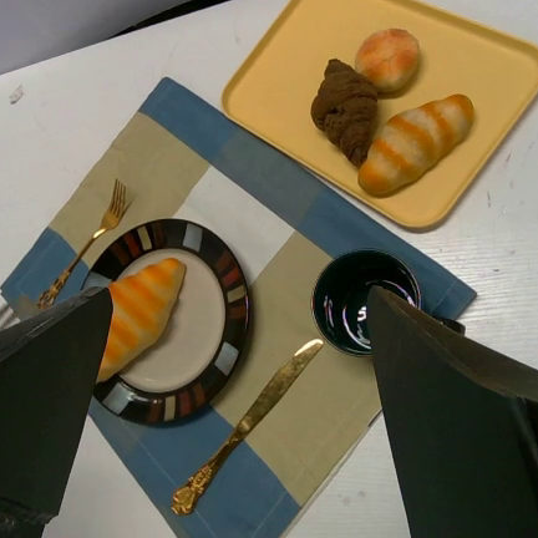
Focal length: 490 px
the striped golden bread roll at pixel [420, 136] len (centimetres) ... 13.1
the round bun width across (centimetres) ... 6.1
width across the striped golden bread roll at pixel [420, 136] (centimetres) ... 6.1
